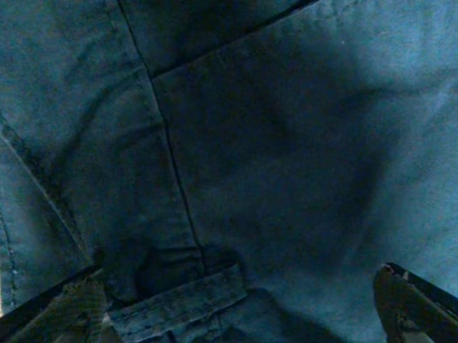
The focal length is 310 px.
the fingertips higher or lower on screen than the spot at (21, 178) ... lower
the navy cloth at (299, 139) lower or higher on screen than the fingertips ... higher
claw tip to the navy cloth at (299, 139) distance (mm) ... 62
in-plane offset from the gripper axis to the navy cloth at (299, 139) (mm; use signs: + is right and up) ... [24, 28]
